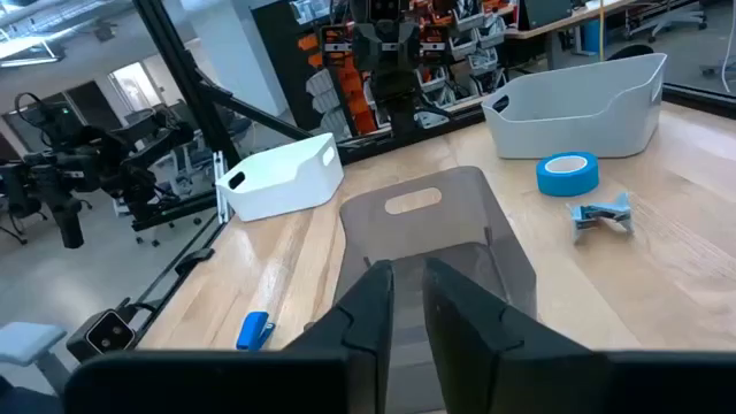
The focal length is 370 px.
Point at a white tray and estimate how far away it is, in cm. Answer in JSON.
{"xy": [294, 185], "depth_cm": 59.4}
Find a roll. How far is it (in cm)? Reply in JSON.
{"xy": [568, 168], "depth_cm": 40.9}
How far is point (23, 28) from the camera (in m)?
3.986
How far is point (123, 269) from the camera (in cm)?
289.6
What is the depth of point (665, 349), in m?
0.225
